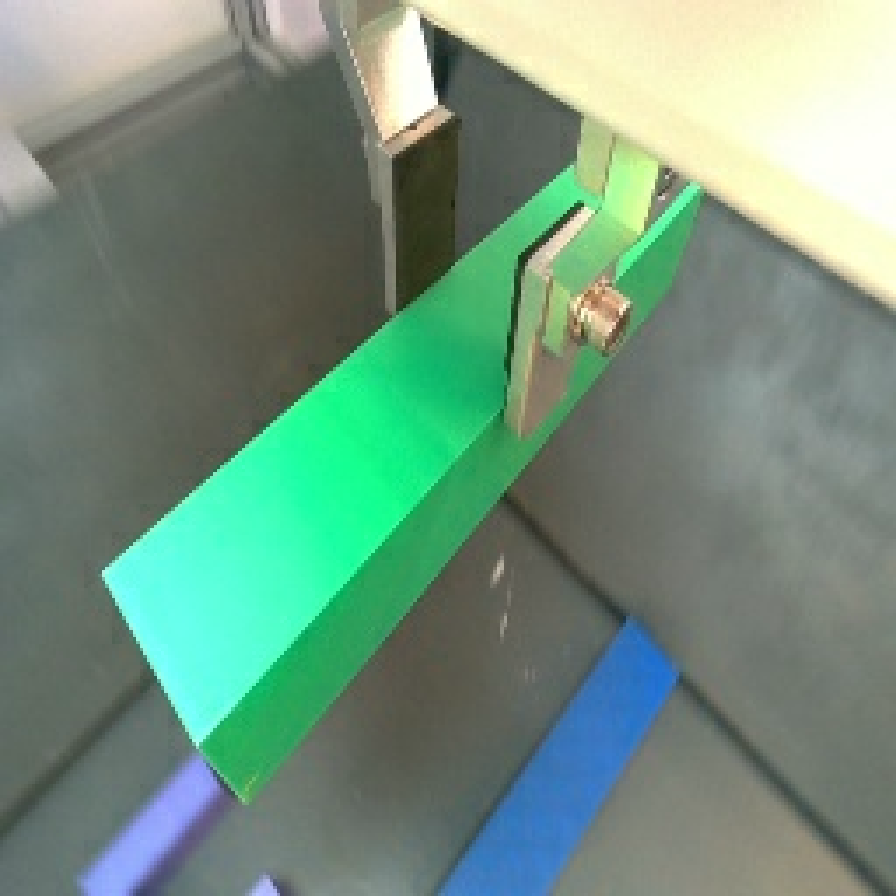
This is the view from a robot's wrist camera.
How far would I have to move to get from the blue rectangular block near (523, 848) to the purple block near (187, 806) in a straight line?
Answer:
6.9 in
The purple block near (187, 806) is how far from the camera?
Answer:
11.2 in
